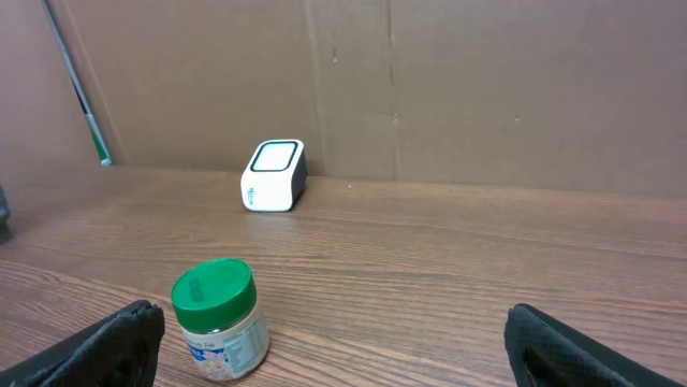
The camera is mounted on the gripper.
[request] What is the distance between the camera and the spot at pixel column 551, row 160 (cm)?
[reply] That's 53.8 centimetres.
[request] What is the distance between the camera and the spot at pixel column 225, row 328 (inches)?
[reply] The spot at pixel column 225, row 328 sits about 10.4 inches away.
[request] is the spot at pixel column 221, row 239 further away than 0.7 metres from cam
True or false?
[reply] False.
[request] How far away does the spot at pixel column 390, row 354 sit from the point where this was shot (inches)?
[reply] Maybe 12.0 inches.
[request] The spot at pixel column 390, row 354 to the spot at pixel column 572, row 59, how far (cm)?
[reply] That's roughly 45.7 centimetres.
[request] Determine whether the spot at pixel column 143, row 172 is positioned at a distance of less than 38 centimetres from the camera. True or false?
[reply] False.
